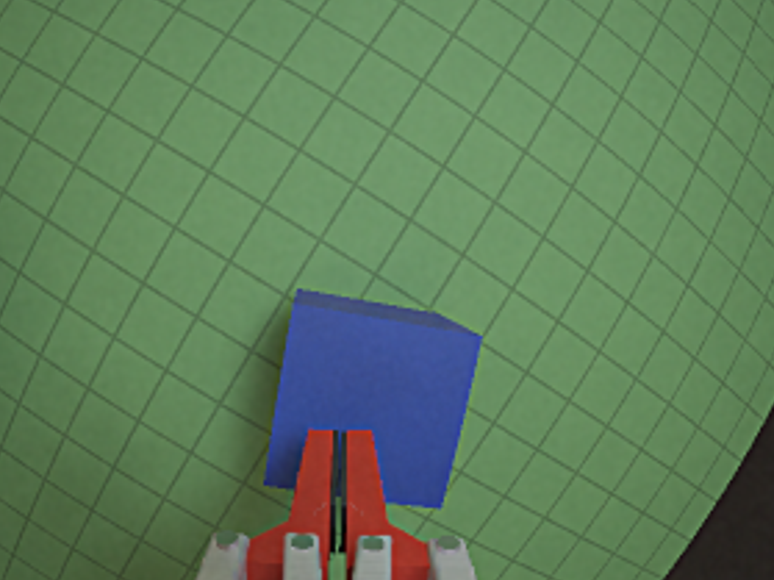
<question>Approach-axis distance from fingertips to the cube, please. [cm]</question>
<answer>roughly 1.6 cm</answer>
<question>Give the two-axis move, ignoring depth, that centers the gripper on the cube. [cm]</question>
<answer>1.1 cm to the right / 1.2 cm up</answer>
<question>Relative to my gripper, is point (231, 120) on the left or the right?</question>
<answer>left</answer>
